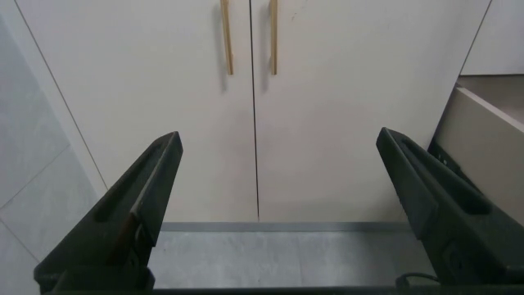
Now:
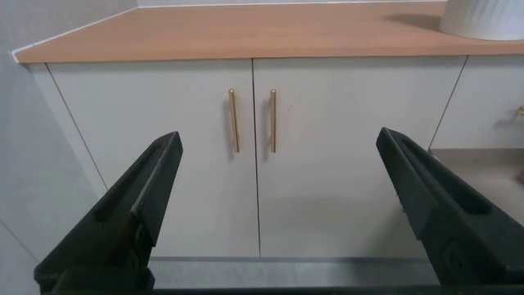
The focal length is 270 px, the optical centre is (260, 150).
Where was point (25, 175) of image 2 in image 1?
out of view
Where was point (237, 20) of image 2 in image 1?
out of view
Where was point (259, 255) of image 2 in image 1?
[257, 220]
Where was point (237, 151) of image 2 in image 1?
[230, 73]
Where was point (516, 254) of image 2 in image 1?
on the gripper
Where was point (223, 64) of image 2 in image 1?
out of view
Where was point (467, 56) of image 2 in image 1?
out of view
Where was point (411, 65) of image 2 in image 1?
out of view
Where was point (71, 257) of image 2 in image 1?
on the gripper
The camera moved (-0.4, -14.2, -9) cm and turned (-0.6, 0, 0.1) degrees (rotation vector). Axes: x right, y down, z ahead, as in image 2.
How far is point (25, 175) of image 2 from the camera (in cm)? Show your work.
Same point in image 1: out of view, so can't triangulate
Depth by eye ≈ 49.4 cm
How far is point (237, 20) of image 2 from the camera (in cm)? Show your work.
Same point in image 1: out of view, so can't triangulate
Depth by eye ≈ 67.8 cm
